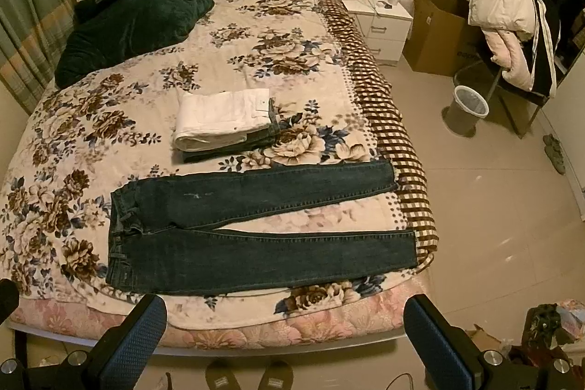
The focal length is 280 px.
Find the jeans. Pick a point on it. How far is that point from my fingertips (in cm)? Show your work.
Where the fingertips would meet: at (287, 292), depth ~ 12.9 cm
Jeans: at (167, 246), depth ~ 76.0 cm
Forward = object depth - fingertip depth = 76.0 - 12.9 = 63.1 cm
Right of the fingertips ~ -33.7 cm
Down from the fingertips ~ 5.6 cm
Straight-line distance = sqrt(forward**2 + right**2 + down**2) = sqrt(63.1**2 + (-33.7)**2 + 5.6**2) = 71.8 cm
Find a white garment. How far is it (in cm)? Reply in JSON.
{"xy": [219, 120], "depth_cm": 80.2}
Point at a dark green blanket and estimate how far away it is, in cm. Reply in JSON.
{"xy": [147, 5], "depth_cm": 105.4}
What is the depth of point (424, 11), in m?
1.46
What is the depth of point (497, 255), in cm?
127.7
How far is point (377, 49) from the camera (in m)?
1.71
